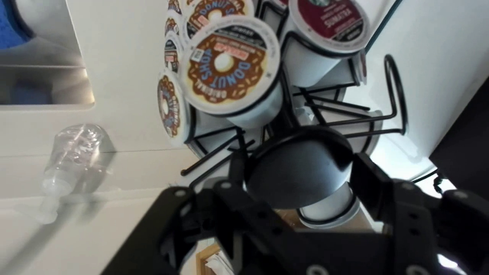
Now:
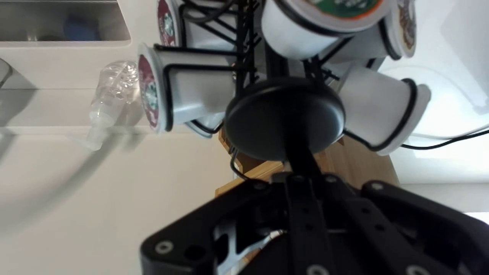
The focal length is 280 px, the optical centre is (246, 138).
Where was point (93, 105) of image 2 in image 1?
[47, 173]
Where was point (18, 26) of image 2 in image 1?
out of view
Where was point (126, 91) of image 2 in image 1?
[85, 156]
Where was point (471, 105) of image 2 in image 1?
[405, 155]
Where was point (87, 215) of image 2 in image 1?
out of view
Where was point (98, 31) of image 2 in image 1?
[51, 95]
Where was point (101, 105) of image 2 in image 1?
[57, 171]
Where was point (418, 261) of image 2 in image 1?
on the gripper
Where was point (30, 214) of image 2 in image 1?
out of view
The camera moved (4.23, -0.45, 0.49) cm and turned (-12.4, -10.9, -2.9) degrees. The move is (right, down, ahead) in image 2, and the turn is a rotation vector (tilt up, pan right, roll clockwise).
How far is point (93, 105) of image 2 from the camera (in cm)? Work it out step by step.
In image 1: (47, 173)
Lens distortion: small
Without the rotation = (47, 173) rotated by (12.4, 10.9, 2.9) degrees = (119, 104)
Parallax in x = 119 − 93 = 26 px
Pixels from centre = 119 − 246 = -127 px
Depth = (focal length × move right − pixels from centre × move ahead) / parallax = (280 × 4.23 − (-127) × 0.49) / 26 = (1184.4 − (-62.23)) / 26 = 1246.63 / 26 = 47.9 cm
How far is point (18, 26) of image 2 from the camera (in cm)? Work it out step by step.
In image 1: out of view, so can't triangulate
Estimated depth ≈ 64.4 cm
